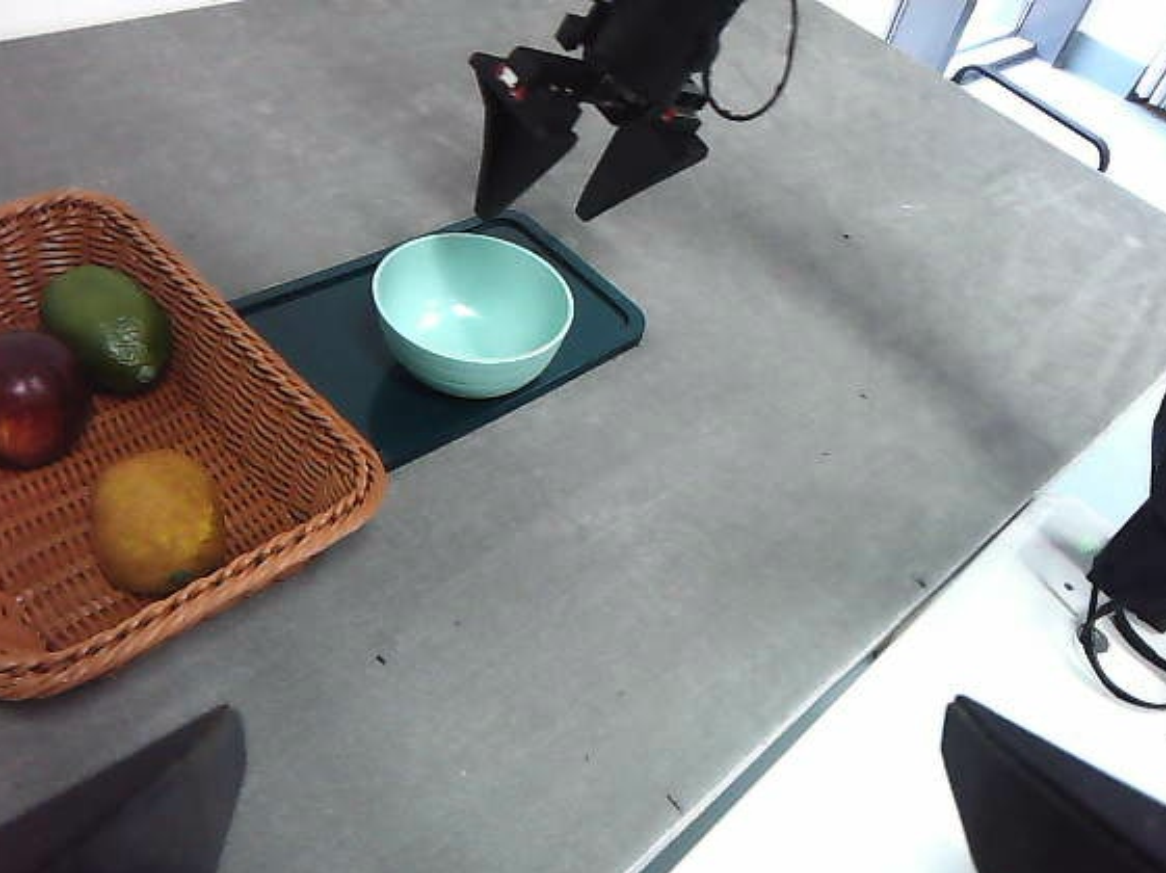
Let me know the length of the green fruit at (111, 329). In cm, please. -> 7.6
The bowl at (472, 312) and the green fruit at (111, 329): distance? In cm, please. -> 22.2
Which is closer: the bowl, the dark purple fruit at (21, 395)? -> dark purple fruit
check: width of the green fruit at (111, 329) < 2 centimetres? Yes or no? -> no
